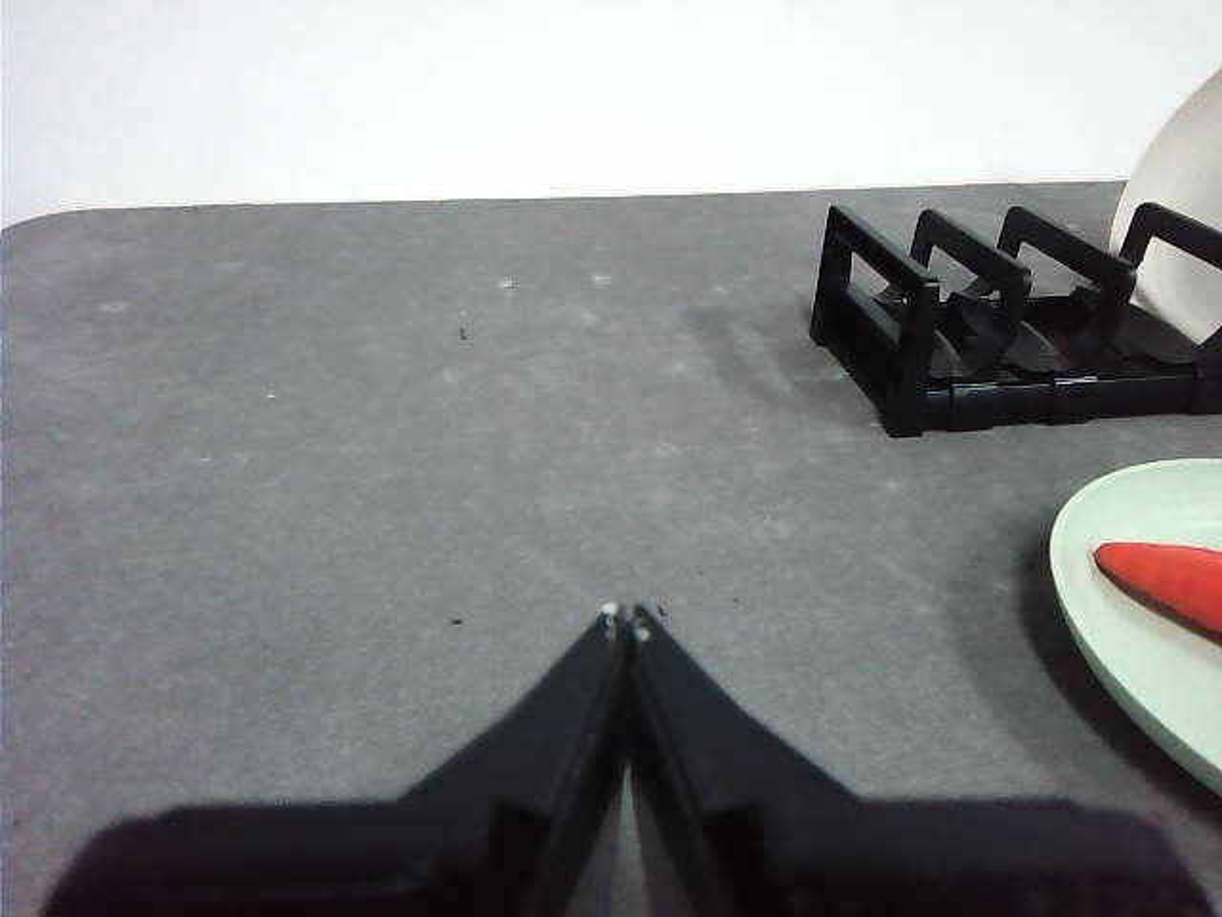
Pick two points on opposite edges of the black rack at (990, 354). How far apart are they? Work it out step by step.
True size ≈ 18.7 cm
Edges: (812, 322), (1157, 318)
Size in the image = √((1157 - 812)² + (322 - 318)²) = 345 px
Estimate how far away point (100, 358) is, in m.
0.473
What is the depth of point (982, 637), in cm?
30.5
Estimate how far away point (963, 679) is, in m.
0.287
